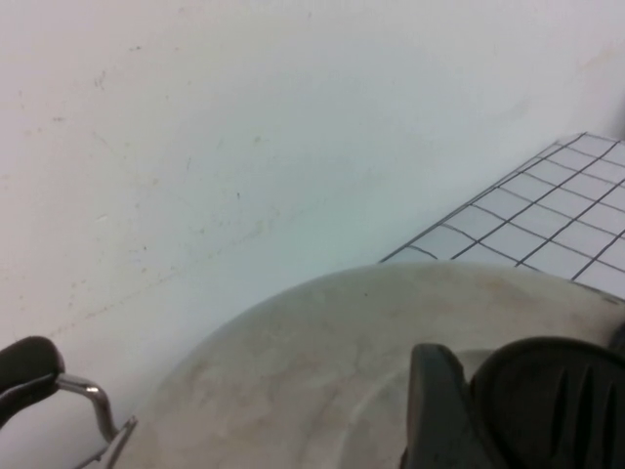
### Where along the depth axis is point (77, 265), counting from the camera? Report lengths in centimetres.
32.4 cm

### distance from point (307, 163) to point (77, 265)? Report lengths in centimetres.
18.1 cm

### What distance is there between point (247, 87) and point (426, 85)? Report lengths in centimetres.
20.0 cm

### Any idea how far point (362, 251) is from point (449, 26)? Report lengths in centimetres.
20.5 cm

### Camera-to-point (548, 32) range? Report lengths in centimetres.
61.4 cm

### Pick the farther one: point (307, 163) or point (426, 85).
point (426, 85)

